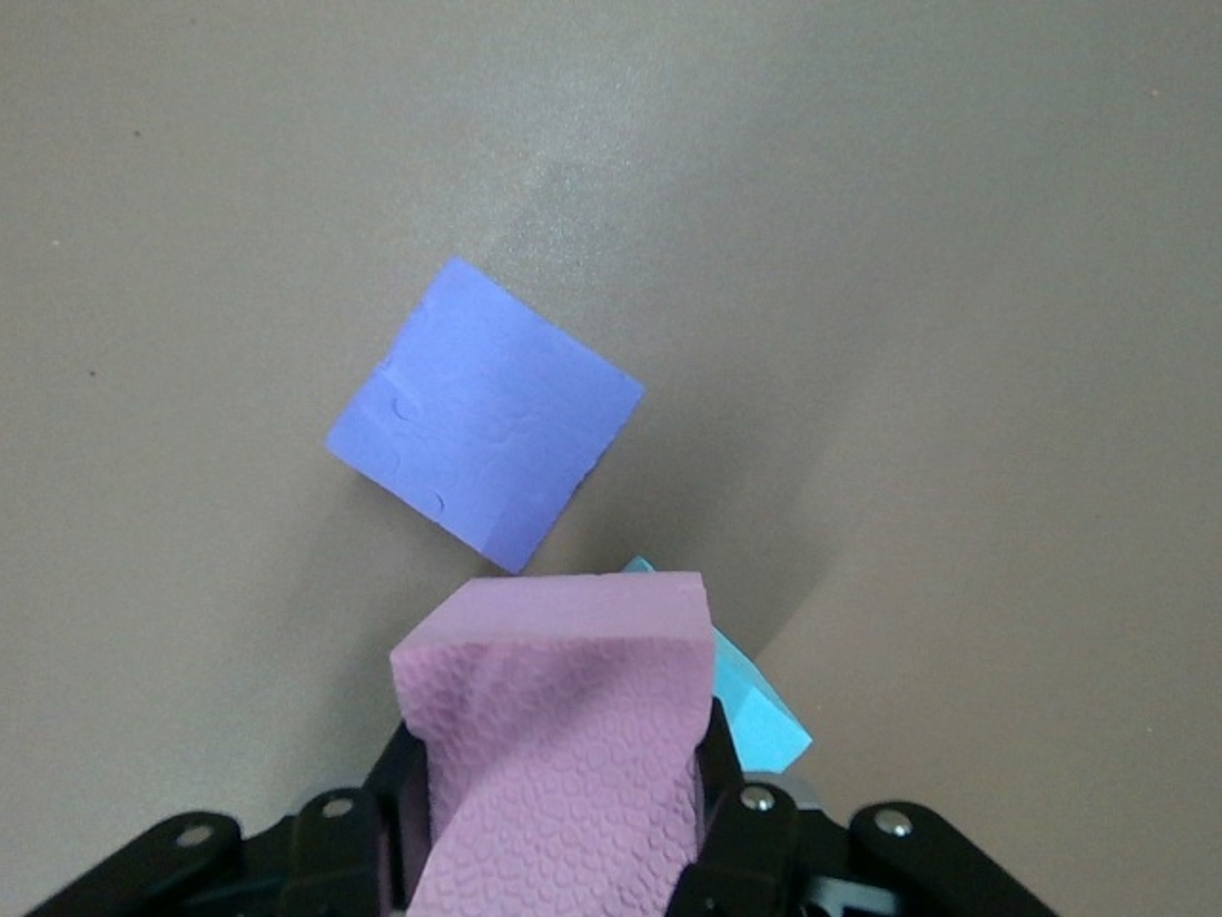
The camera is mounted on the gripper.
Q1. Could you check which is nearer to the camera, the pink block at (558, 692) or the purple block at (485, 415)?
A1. I'd say the pink block.

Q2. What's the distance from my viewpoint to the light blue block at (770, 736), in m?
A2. Roughly 0.204 metres from the viewpoint.

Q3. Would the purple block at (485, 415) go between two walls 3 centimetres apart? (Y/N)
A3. N

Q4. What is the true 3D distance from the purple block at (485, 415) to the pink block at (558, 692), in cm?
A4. Roughly 7.7 centimetres in a straight line.

